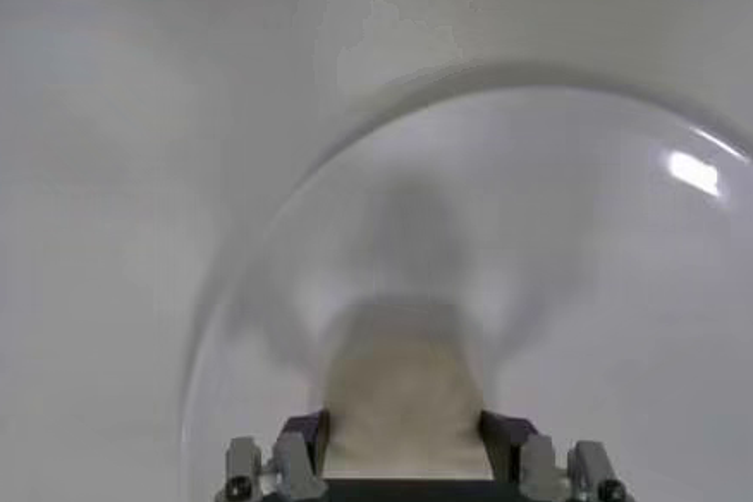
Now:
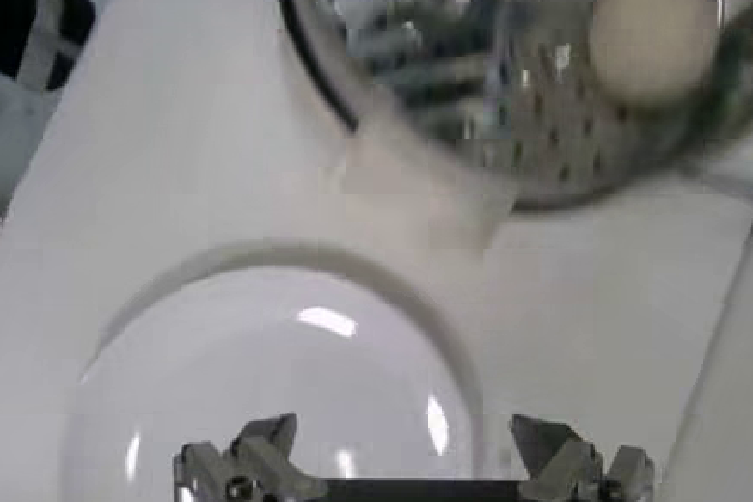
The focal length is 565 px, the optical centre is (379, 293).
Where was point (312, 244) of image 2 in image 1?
[450, 68]
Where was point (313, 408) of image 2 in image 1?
[562, 326]
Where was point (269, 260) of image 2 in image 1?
[393, 120]
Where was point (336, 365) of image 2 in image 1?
[570, 243]
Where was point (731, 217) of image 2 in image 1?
out of view
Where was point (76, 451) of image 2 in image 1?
out of view
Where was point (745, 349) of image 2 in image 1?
out of view
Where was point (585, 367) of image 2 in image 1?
out of view
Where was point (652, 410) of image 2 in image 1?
out of view
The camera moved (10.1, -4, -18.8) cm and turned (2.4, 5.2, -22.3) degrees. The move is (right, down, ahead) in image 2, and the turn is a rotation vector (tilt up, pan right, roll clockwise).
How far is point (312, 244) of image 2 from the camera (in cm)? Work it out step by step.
Match in image 1: (450, 68)
Lens distortion: small
Corrected for the turn = (450, 68) rotated by (-2.4, -5.2, 22.3) degrees = (472, 130)
Shift in x = 472 - 312 = 160 px
Pixels from centre = 472 - 379 = 93 px
Depth = (focal length × move right - pixels from centre × move ahead) / shift = (565 × 10.1 - 93 × (-18.8)) / 160 = (5706.5 - (-1748.4)) / 160 = 7454.9 / 160 = 46.6 cm
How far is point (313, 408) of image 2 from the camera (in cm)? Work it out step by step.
Match in image 1: (562, 326)
Lens distortion: small
Corrected for the turn = (562, 326) rotated by (-2.4, -5.2, 22.3) degrees = (479, 404)
Shift in x = 479 - 313 = 166 px
Pixels from centre = 479 - 379 = 100 px
Depth = (focal length × move right - pixels from centre × move ahead) / shift = (565 × 10.1 - 100 × (-18.8)) / 166 = (5706.5 - (-1880)) / 166 = 7586.5 / 166 = 45.7 cm
